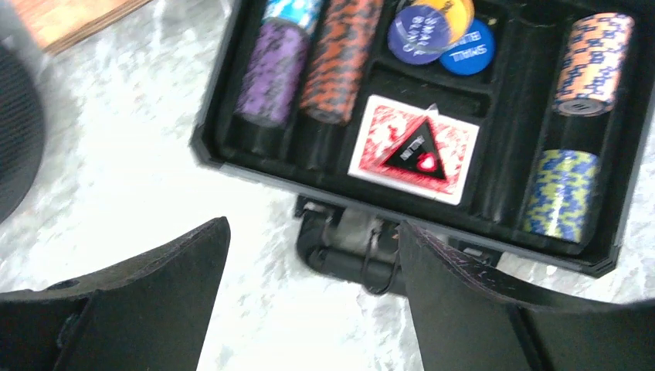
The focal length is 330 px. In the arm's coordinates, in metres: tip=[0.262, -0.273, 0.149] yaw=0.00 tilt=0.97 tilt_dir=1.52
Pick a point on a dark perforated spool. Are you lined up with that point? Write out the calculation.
Dark perforated spool: pixel (21, 110)
Going straight down, the gripper lands at: (308, 221)
Gap right in the picture ≈ -0.229 m
Gap up in the picture ≈ 0.084 m
Picture right, in the arm's axes = (cos(yaw), sin(yaw)) = (cos(0.00), sin(0.00)) = (1.000, 0.000)
Picture up, in the arm's axes = (-sin(yaw), cos(yaw)) = (0.000, 1.000)
Move = gap right × picture right + gap up × picture up = -0.229 × (1.000, 0.000) + 0.084 × (0.000, 1.000) = (-0.229, 0.084) m
Goal = tip + move = (0.262, -0.273) + (-0.229, 0.084) = (0.033, -0.189) m
Length of the move = √((-0.229)² + 0.084²) = 0.244 m
Lined up (within 0.02 m)? 0.244 ≥ 0.02, so no
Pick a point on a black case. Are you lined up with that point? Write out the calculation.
Black case: pixel (294, 158)
Going straight down, the gripper lands at: (308, 221)
Gap right in the picture ≈ -0.012 m
Gap up in the picture ≈ 0.048 m
Picture right, in the arm's axes = (cos(yaw), sin(yaw)) = (cos(0.00), sin(0.00)) = (1.000, 0.000)
Picture up, in the arm's axes = (-sin(yaw), cos(yaw)) = (0.000, 1.000)
Move = gap right × picture right + gap up × picture up = -0.012 × (1.000, 0.000) + 0.048 × (0.000, 1.000) = (-0.012, 0.048) m
Goal = tip + move = (0.262, -0.273) + (-0.012, 0.048) = (0.250, -0.225) m
Length of the move = √((-0.012)² + 0.048²) = 0.049 m
Lined up (within 0.02 m)? 0.049 ≥ 0.02, so no
